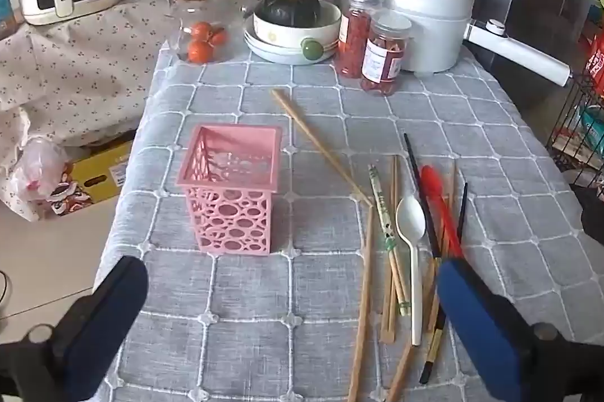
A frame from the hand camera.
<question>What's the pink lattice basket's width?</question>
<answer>roughly 70 millimetres</answer>
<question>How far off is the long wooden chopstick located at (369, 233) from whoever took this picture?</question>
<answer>roughly 328 millimetres</answer>
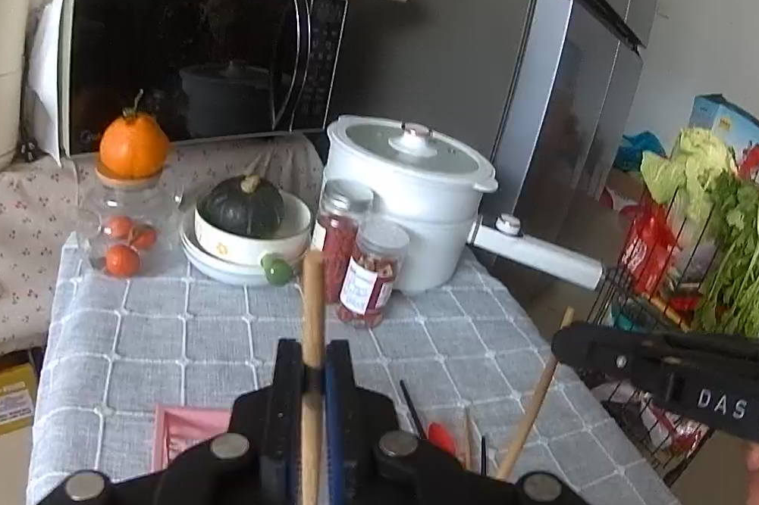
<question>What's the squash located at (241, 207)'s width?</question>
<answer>roughly 94 millimetres</answer>
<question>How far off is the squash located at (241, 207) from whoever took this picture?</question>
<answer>roughly 548 millimetres</answer>
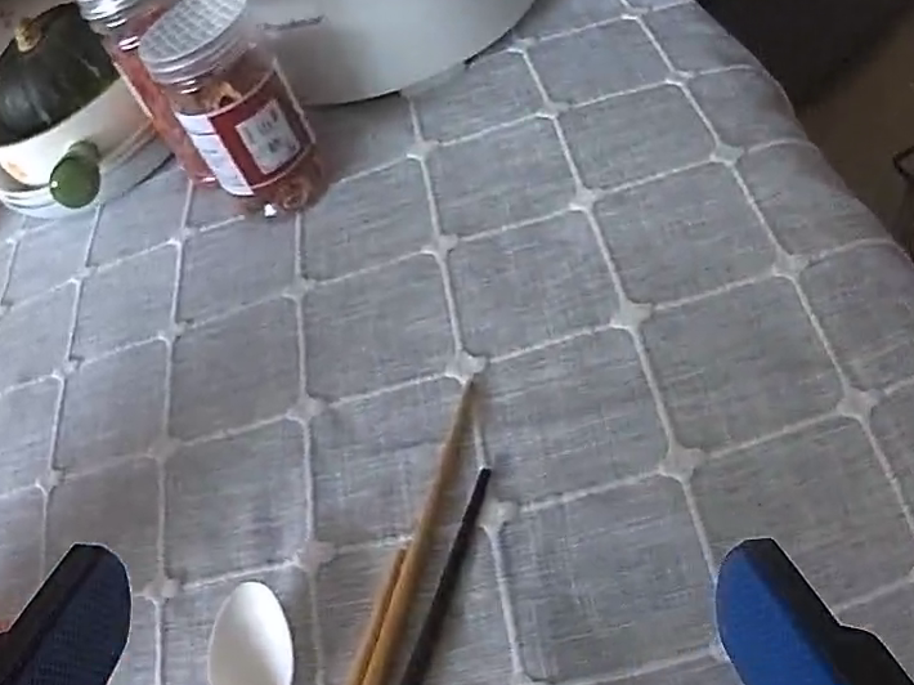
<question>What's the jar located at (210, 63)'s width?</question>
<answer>roughly 54 millimetres</answer>
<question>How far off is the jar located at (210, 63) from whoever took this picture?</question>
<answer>roughly 335 millimetres</answer>
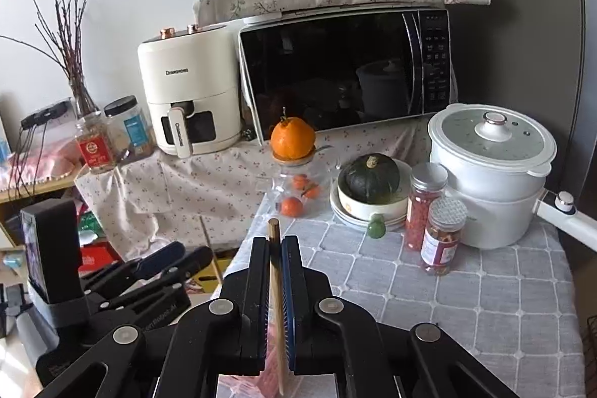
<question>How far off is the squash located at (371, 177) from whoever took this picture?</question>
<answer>roughly 514 millimetres</answer>
